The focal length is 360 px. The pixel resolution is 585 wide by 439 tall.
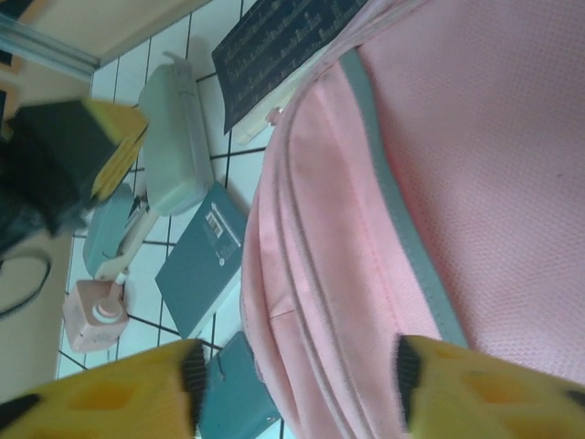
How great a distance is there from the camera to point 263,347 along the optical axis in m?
0.218

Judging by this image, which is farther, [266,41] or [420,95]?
[266,41]

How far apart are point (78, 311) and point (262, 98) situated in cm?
35.7

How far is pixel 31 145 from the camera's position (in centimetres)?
21.0

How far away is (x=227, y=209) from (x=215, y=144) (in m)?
0.089

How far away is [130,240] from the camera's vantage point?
474 millimetres

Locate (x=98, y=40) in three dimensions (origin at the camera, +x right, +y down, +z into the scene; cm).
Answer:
(-32.8, -30.9, 60.5)

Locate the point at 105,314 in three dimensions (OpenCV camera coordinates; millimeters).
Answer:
(-237, 115, 456)

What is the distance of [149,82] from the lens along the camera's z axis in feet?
1.423

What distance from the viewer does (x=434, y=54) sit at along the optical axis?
0.532ft

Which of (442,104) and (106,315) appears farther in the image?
(106,315)

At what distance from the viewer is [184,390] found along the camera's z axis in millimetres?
76

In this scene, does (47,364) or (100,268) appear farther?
(47,364)

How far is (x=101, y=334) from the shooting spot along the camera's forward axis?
0.457m

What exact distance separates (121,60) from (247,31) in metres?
0.319

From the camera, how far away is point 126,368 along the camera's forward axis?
0.072m

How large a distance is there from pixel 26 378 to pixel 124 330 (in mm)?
291

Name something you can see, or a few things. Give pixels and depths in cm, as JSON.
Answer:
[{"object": "small pink bottle", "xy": [90, 315], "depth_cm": 44.9}, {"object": "pale green pencil case", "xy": [173, 138], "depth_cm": 37.7}]
